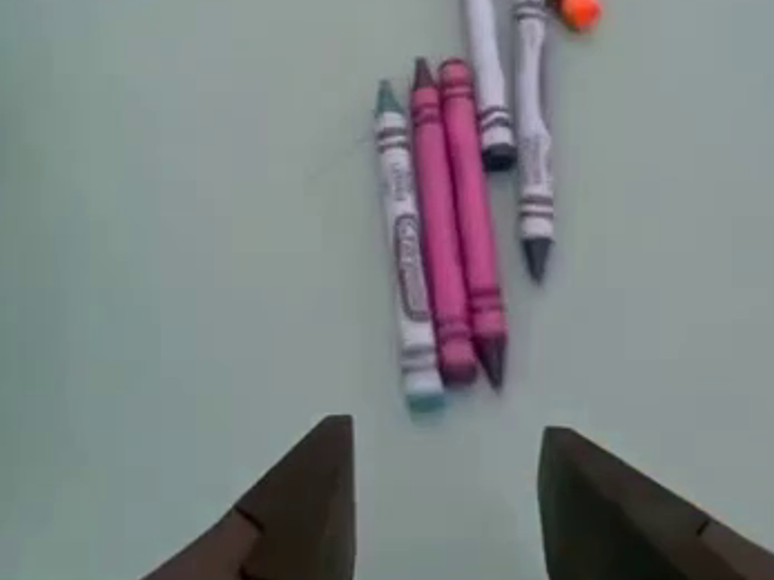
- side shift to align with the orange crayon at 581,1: 0.039 metres to the right
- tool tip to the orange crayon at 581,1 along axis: 0.107 metres
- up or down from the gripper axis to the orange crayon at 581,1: up
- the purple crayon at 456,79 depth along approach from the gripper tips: 0.101 metres
